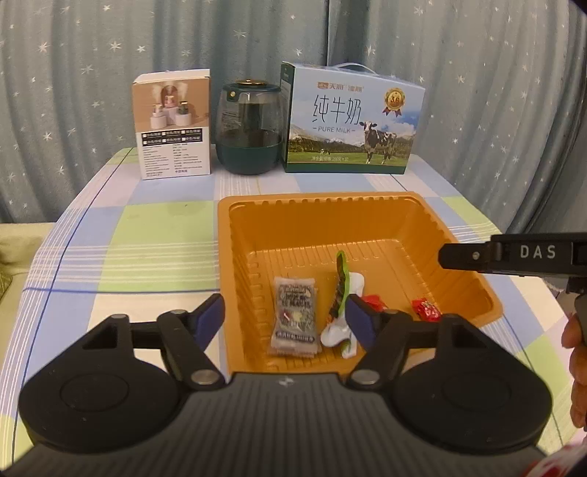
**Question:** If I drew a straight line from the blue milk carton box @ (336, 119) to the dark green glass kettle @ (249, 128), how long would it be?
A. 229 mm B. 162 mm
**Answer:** B. 162 mm

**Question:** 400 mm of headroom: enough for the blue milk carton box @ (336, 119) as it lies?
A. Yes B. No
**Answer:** A. Yes

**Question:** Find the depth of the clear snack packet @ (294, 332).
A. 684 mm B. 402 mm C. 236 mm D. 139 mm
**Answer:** C. 236 mm

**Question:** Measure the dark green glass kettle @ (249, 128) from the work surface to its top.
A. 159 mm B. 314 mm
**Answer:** A. 159 mm

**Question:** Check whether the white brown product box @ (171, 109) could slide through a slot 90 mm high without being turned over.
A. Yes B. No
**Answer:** B. No

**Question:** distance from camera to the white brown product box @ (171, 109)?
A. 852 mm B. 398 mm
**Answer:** B. 398 mm

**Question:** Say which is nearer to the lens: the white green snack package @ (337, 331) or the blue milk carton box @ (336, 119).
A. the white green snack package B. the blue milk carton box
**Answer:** A. the white green snack package

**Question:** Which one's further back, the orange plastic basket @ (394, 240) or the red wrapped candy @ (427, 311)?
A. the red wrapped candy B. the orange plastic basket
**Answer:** B. the orange plastic basket

